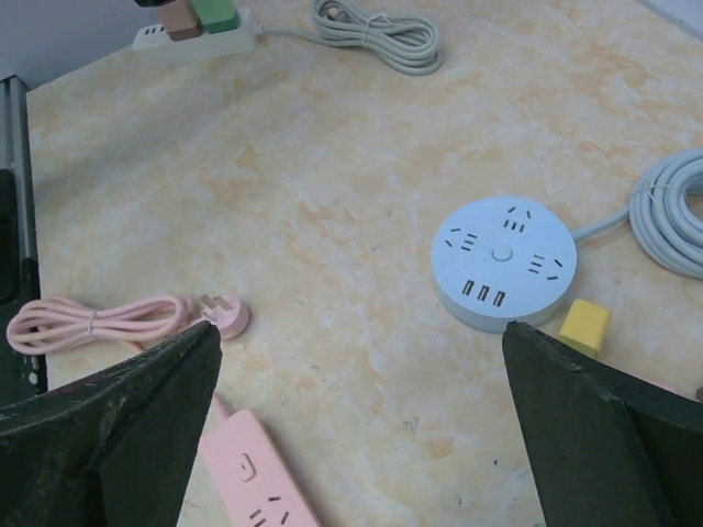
Which is farther away in this picture, the point at (590, 254) or the point at (156, 477)?
The point at (590, 254)

Range to the point at (138, 87)?
62.9 cm

Given the point at (444, 53) and the point at (639, 403), return the one closer to the camera.
The point at (639, 403)

How far does the point at (101, 358) lie from the point of view of this shot?
42.7 cm

